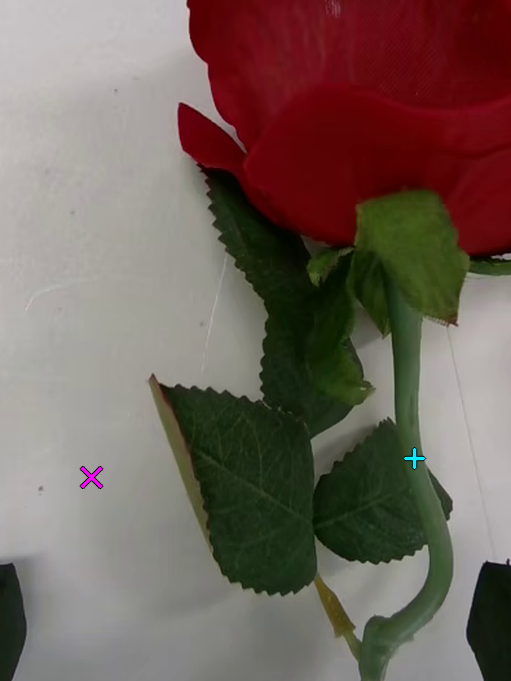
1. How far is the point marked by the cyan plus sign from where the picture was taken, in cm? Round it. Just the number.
10
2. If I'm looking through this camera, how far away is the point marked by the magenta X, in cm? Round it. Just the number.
11
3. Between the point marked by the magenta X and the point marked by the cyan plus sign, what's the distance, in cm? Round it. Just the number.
7
